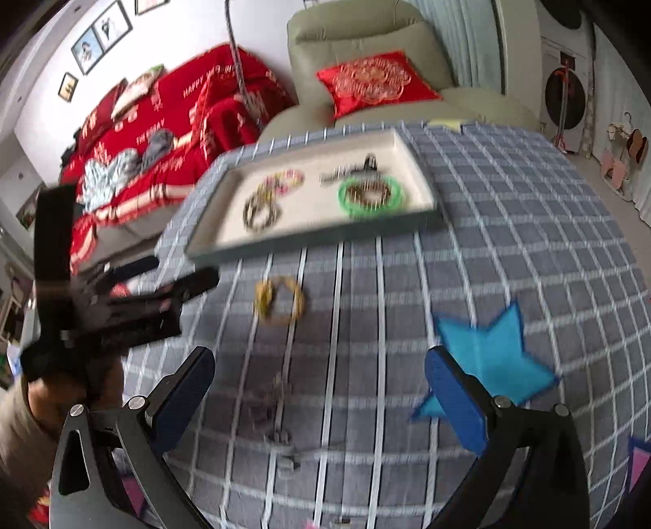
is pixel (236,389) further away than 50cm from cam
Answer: Nope
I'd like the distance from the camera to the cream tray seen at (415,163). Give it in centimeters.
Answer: 26.4
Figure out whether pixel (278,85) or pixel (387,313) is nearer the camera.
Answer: pixel (387,313)
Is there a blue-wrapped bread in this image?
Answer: Nope
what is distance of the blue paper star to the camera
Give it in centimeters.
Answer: 15.2
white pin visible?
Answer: Nope
